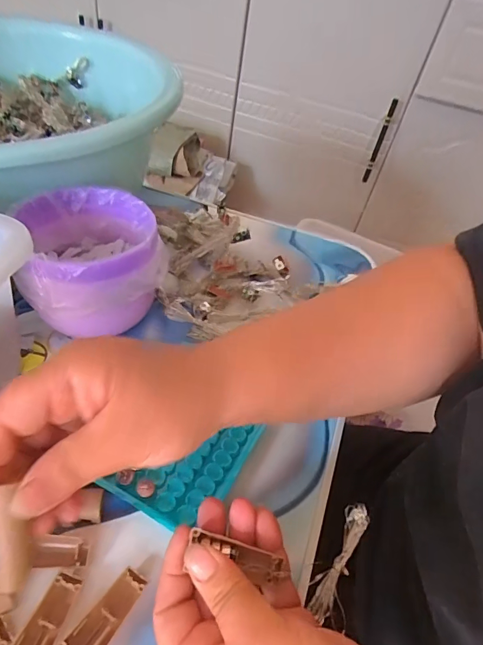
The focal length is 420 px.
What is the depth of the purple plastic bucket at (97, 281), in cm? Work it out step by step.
Endpoints: (87, 186), (87, 337)
Physical size ≈ 12.1 cm
Apparent size = 337 − 186 = 151 px
Distance = focal length × physical size / apparent size = 420 × 12.1 / 151 = 33.7 cm
